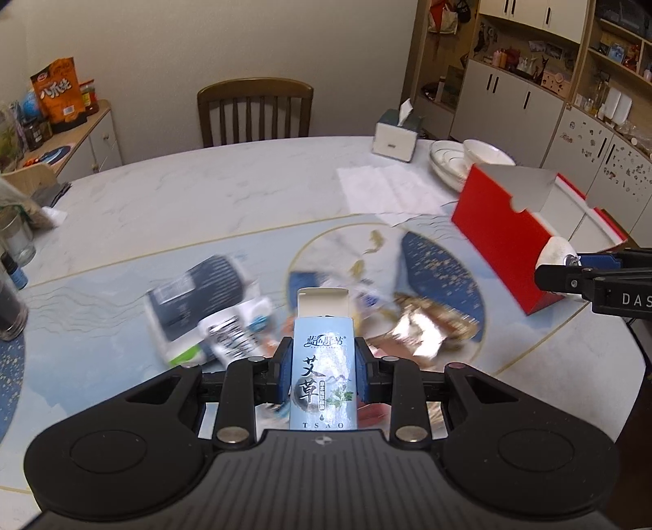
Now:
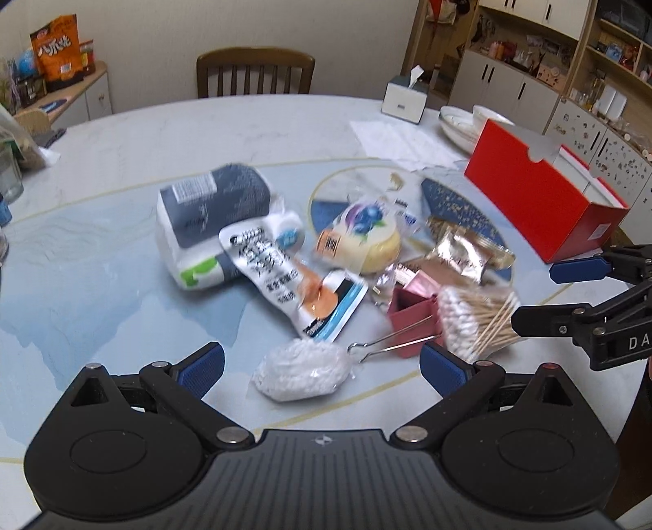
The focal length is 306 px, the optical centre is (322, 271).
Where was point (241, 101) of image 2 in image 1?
[236, 149]
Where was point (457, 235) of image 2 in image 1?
[416, 313]
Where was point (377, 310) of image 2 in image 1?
hidden
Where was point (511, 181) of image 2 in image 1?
[494, 231]
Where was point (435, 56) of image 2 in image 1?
[440, 68]
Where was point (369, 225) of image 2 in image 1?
hidden
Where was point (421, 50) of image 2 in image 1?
[425, 63]
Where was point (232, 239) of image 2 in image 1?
[210, 329]
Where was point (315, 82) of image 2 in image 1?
[316, 111]
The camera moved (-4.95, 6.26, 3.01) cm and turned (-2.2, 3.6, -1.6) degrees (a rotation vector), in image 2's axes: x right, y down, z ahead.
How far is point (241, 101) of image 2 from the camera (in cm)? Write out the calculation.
In image 1: (236, 149)
Lens distortion: too large to triangulate
Depth by eye ~ 52.0 cm
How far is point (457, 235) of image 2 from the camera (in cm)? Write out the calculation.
In image 1: (416, 313)
Lens distortion: too large to triangulate
Depth by eye ~ 25.3 cm
